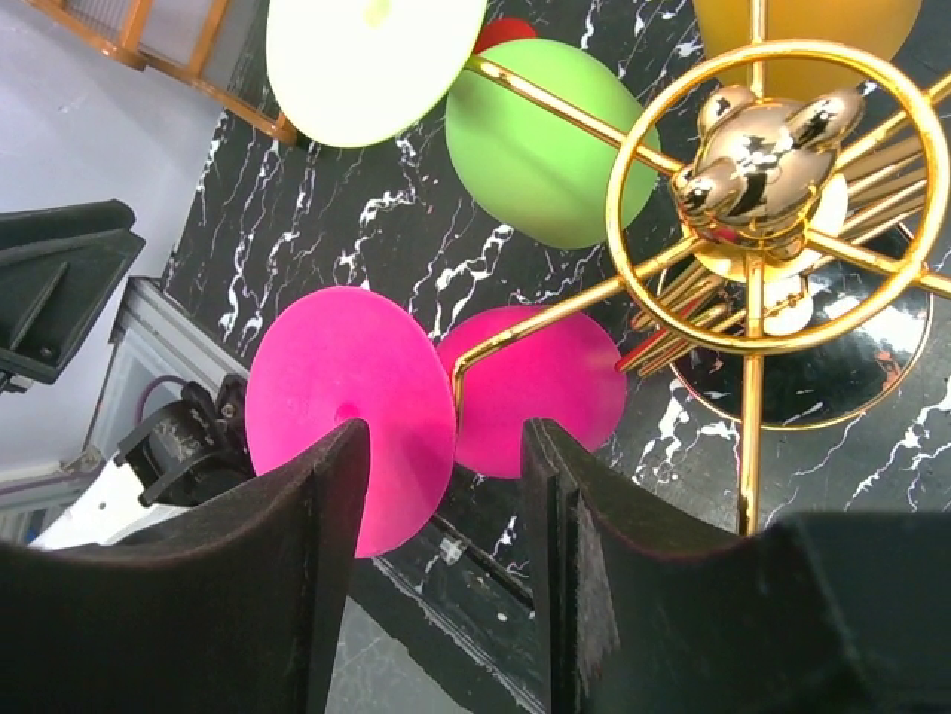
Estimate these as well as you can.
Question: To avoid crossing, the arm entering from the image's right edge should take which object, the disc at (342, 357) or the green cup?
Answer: the green cup

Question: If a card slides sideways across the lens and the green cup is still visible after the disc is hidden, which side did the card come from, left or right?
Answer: left

